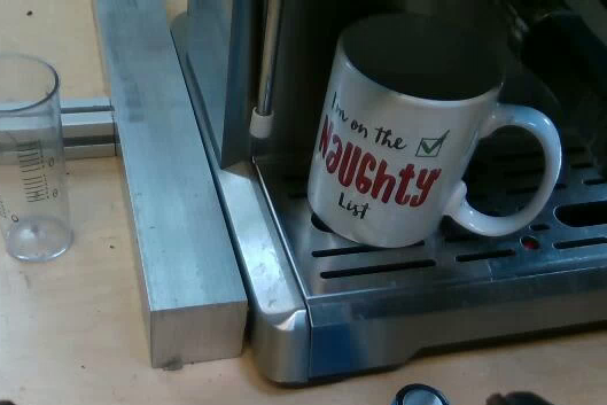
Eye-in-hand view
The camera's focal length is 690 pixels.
Q1. Would cropping away the right half of the photo leave the mug in it?
A1. no

Q2. Starting at the middle of the photo, does the path to the mug head away from or towards the left border?
A2. away from

